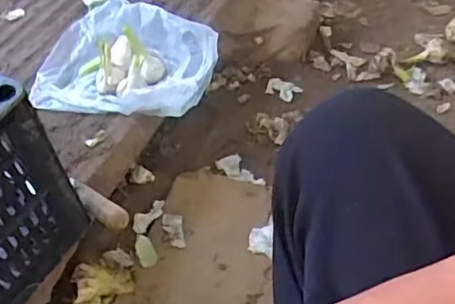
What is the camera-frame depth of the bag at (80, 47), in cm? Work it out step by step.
Edge pixels: (47, 55), (216, 62)
True size across the line of sight ≈ 27.1 cm
Size in pixels = √((216 − 47)² + (62 − 55)²) = 169 px
Focal length ≈ 560 px
Depth = focal length × true size / size in pixels = 560 × 27.1 / 169 = 89.8 cm
